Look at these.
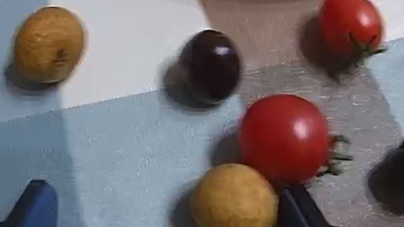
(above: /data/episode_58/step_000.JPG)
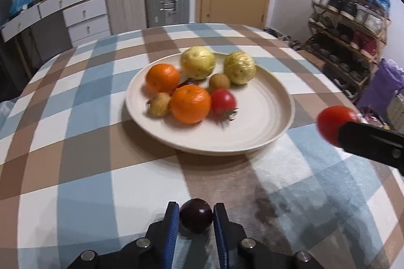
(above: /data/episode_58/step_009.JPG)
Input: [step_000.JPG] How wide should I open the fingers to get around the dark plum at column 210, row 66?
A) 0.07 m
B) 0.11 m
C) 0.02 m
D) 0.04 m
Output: C
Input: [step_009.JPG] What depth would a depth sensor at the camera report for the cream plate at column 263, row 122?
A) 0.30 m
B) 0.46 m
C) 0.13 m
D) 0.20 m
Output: D
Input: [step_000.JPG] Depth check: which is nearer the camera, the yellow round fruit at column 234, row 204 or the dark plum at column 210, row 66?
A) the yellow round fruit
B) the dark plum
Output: A
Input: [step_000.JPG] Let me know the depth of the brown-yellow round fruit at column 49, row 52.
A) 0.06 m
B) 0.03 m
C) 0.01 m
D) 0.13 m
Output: D
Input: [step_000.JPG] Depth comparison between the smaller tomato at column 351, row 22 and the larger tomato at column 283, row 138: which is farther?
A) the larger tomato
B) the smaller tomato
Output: B
